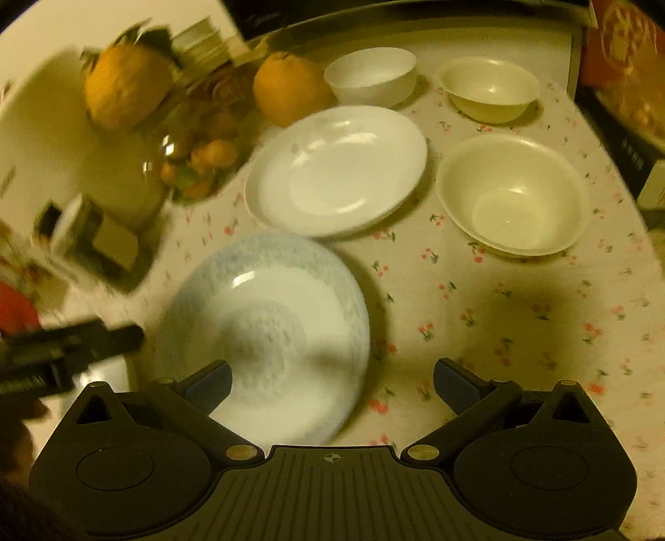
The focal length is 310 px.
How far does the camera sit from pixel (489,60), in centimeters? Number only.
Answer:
25.7
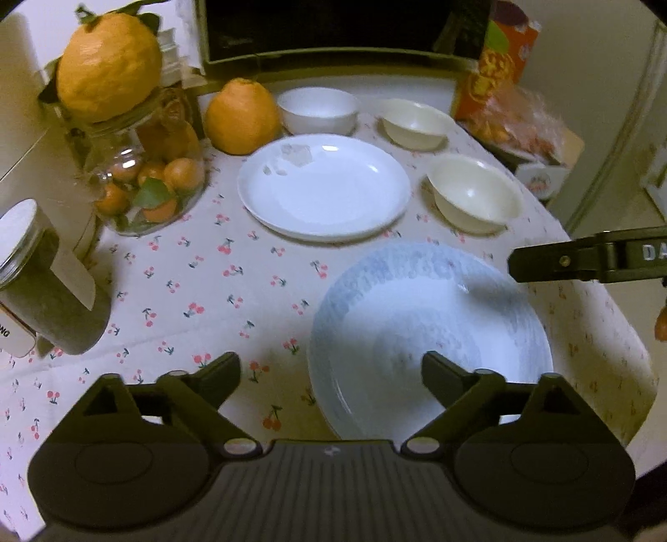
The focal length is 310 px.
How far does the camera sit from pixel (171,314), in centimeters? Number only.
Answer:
22.5
